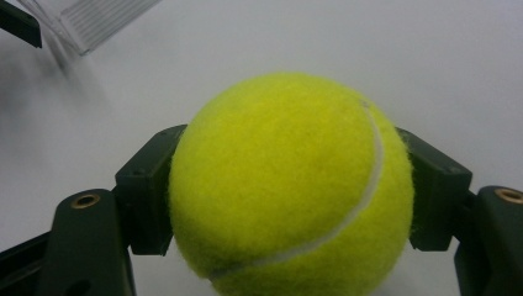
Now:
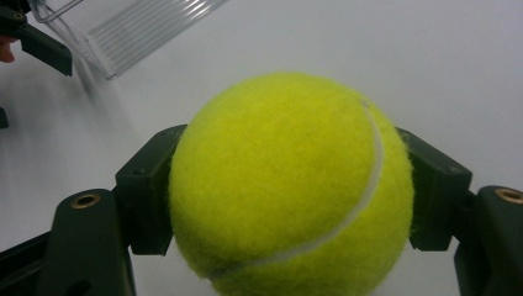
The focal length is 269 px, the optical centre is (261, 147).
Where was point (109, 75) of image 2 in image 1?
[82, 51]
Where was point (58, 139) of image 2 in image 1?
[34, 115]
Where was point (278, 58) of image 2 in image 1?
[245, 23]
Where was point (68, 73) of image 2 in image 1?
[38, 44]
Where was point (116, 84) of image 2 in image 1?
[89, 59]
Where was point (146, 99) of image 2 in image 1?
[119, 71]
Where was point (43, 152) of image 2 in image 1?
[19, 128]
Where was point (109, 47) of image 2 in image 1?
[81, 25]
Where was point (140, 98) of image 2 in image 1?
[113, 70]
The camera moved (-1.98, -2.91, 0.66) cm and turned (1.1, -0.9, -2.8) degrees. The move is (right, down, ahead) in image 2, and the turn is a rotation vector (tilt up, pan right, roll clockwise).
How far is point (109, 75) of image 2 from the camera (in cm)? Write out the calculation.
Match in image 1: (82, 51)
Lens distortion: small
Without the rotation = (82, 51) rotated by (-1.1, 0.9, 2.8) degrees = (94, 49)
Shift in y = 49 - 75 = -26 px
Pixels from centre = 49 - 147 = -98 px
Depth = (focal length × move down - pixels from centre × move ahead) / shift = (269 × (-2.91) - (-98) × 0.66) / (-26) = (-782.79 - (-64.68)) / (-26) = -718.11 / (-26) = 27.6 cm
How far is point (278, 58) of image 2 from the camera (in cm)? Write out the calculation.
Match in image 1: (245, 23)
Lens distortion: small
Without the rotation = (245, 23) rotated by (-1.1, 0.9, 2.8) degrees = (255, 29)
Shift in y = 29 - 58 = -29 px
Pixels from centre = 29 - 147 = -118 px
Depth = (focal length × move down - pixels from centre × move ahead) / shift = (269 × (-2.91) - (-118) × 0.66) / (-29) = (-782.79 - (-77.88)) / (-29) = -704.91 / (-29) = 24.3 cm
